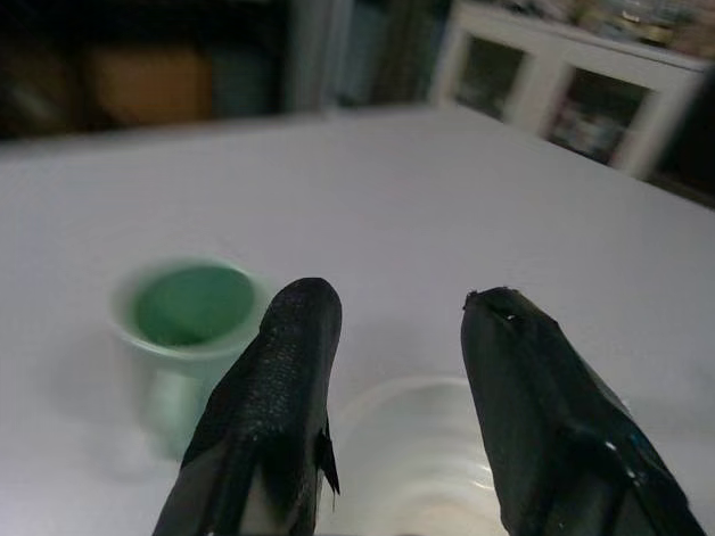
Q: From where this photo was taken, how far away is the green mug at (x=188, y=321)? No need to be exact.
A: Depth: 29 cm.
Q: What is the distance between the camera and the spot at (x=698, y=49)? No need to be exact.
A: About 94 cm from the camera.
Q: In the actual world, the spot at (x=575, y=121) is how far from the green mug at (x=188, y=321)? No need to be exact.
A: Best guess: 120 cm.
Q: Using depth, how far is the spot at (x=550, y=143) from the spot at (x=656, y=102)? No need to be exact.
A: ~36 cm
Q: am i right that the spot at (x=656, y=102) is further from camera than the spot at (x=542, y=321)
A: yes
Q: The spot at (x=550, y=143): less than 180 cm from camera?
A: yes
Q: Compared with the spot at (x=575, y=121), is the spot at (x=177, y=315) farther from the camera?
A: no
